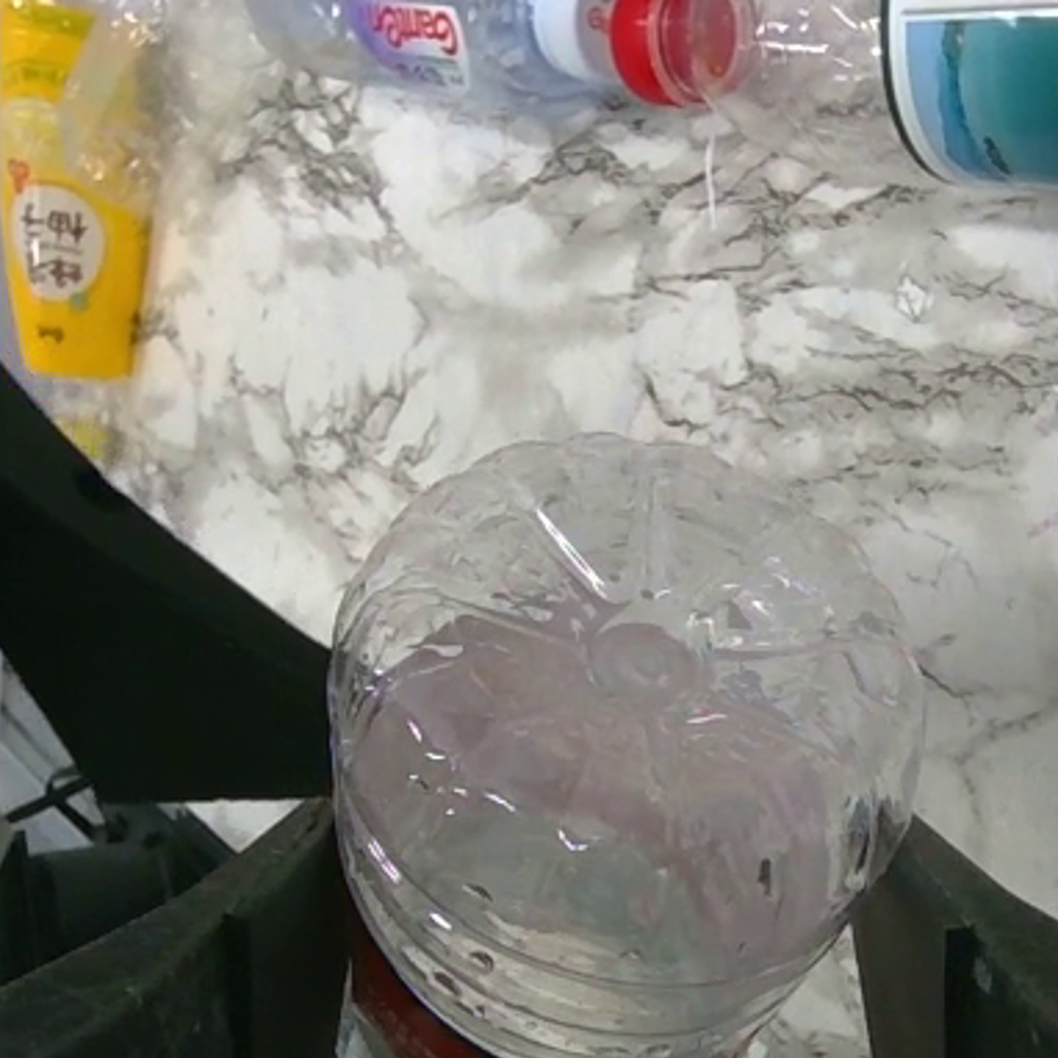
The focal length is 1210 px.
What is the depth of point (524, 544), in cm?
12.2
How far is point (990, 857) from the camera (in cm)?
27.7
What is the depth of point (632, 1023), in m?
0.11
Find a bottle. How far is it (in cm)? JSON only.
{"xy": [630, 677], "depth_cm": 11.2}
